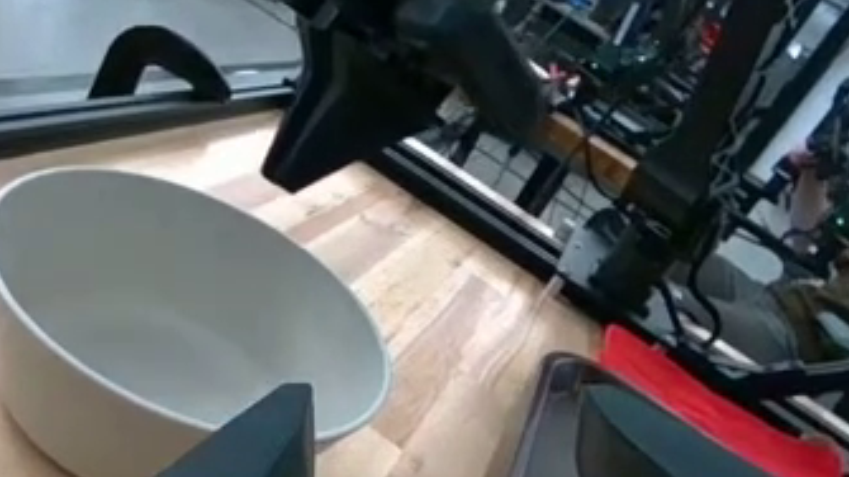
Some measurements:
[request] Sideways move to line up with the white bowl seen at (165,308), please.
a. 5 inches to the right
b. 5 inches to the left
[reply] b
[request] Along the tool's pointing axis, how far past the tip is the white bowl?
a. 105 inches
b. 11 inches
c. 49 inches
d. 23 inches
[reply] b
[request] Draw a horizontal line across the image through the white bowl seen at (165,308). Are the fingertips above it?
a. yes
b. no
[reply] b
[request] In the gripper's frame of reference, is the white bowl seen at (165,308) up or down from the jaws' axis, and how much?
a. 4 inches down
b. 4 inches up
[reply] a
